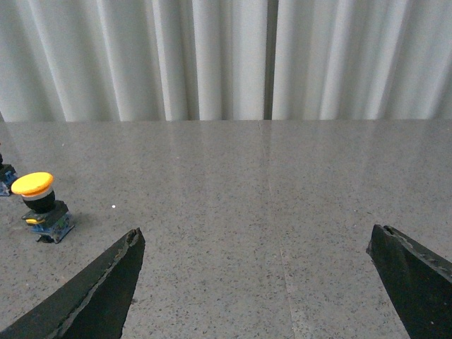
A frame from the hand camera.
side-to-side offset of the yellow cap from fingertips
A. right 210 millimetres
B. left 210 millimetres
B. left 210 millimetres
if the hand moves 300 millimetres straight ahead, does it still fall short of the yellow cap
A. Yes
B. No
B. No
